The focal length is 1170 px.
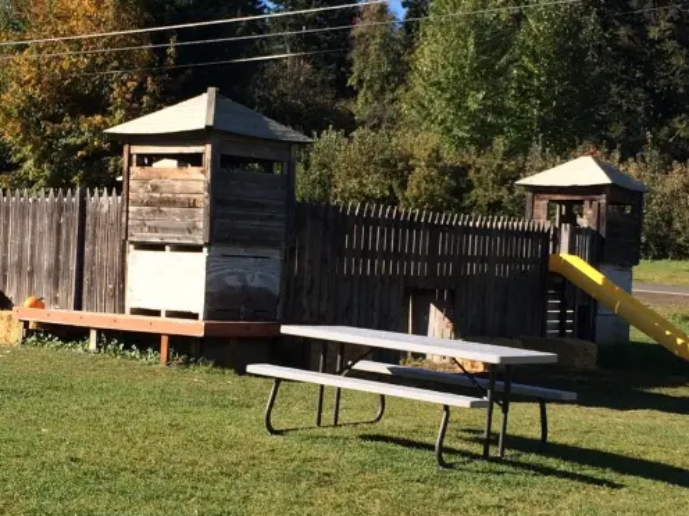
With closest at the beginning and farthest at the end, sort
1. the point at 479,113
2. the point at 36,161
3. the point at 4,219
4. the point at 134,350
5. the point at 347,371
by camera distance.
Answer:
1. the point at 347,371
2. the point at 134,350
3. the point at 4,219
4. the point at 36,161
5. the point at 479,113

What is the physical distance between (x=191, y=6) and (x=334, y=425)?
39.1m

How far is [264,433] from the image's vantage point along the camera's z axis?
9.07 m

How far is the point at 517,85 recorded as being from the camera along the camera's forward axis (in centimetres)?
5991

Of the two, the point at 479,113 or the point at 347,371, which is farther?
the point at 479,113

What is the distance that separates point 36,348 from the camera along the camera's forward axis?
14.1 meters

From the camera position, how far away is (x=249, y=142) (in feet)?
45.2

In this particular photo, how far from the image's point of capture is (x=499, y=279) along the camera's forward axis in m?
17.5

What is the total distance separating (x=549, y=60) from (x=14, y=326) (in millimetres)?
48132

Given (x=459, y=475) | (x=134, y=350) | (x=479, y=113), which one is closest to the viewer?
(x=459, y=475)

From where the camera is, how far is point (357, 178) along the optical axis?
45.8 metres

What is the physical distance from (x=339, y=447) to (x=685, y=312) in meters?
20.7

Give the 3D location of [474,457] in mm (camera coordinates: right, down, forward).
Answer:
(977, 1502, 8791)

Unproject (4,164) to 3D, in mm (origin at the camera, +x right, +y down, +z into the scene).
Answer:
(-13500, -3734, 46071)

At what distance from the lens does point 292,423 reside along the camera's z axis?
973cm

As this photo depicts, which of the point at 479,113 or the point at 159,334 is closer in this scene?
the point at 159,334

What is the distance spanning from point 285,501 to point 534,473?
2.29 meters

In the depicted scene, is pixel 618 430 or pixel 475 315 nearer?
pixel 618 430

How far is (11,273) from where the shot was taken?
16.3 m

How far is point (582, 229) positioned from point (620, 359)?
2.25 metres

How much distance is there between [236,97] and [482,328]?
32.3m

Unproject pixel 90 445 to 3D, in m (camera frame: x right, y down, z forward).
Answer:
(-1.75, 1.30, 7.92)

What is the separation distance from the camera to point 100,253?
14931 mm
